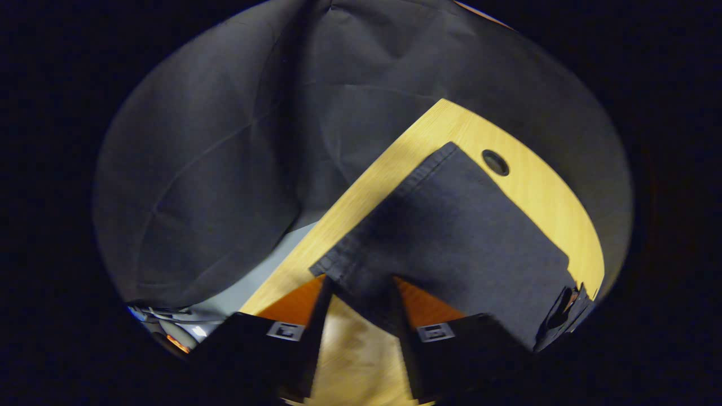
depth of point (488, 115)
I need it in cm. 27.9 cm.
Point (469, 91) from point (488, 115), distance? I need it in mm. 78 mm.
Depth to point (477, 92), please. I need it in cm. 24.6 cm.
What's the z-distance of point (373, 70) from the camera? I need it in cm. 30.5 cm.
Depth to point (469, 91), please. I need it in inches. 10.1 in.
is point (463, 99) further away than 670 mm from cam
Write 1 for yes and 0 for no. 0
